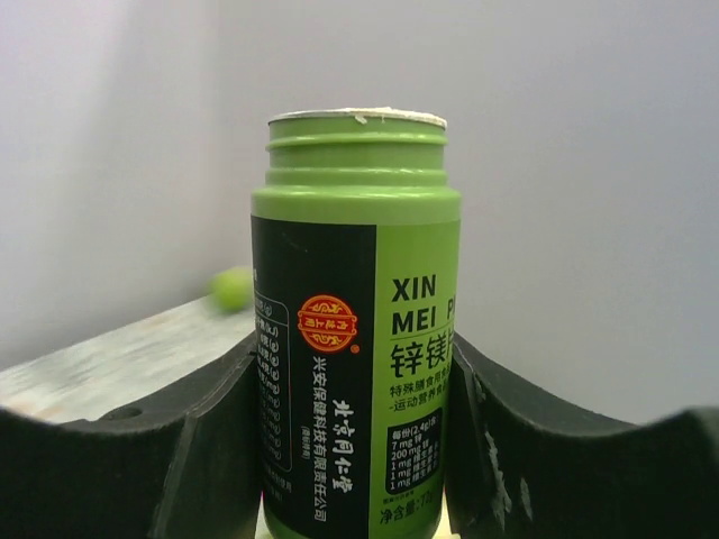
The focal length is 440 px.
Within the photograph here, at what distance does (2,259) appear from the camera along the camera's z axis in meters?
0.76

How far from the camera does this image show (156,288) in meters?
1.04

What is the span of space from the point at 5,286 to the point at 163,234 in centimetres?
31.6

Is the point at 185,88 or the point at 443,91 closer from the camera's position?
the point at 443,91

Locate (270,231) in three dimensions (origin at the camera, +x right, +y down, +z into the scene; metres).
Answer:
(-0.018, -0.009, 0.090)

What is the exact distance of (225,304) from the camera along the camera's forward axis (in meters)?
1.01

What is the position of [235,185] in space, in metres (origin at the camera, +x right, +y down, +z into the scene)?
(-0.257, -0.183, 0.911)

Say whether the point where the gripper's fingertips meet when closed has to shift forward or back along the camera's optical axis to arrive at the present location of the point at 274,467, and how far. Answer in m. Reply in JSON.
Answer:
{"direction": "back", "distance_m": 0.047}

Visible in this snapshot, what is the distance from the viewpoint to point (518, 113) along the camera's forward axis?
22.20 inches

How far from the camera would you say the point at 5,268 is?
30.40 inches

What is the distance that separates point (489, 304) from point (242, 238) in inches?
21.30

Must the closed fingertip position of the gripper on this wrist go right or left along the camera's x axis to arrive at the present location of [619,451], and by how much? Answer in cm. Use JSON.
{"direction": "right", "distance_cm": 2.8}

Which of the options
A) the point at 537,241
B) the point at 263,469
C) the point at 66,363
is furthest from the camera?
the point at 66,363

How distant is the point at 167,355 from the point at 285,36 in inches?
25.05

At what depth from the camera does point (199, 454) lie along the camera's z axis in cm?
7.3

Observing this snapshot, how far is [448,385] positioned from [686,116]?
0.52m

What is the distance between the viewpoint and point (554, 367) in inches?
24.40

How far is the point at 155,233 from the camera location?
3.252 ft

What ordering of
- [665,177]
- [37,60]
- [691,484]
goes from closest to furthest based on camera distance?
[691,484], [665,177], [37,60]

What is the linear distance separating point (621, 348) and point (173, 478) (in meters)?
0.62

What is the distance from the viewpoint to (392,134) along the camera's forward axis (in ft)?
0.27

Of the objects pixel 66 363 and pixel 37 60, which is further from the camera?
pixel 66 363

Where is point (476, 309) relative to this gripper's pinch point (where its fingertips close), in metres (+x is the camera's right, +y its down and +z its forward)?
(0.178, 0.033, 0.516)

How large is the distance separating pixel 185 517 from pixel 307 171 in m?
0.06

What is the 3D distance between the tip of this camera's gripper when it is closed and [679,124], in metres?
0.51

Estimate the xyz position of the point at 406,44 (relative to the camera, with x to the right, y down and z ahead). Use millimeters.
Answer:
(66, -328, 626)

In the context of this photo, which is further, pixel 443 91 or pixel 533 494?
pixel 443 91
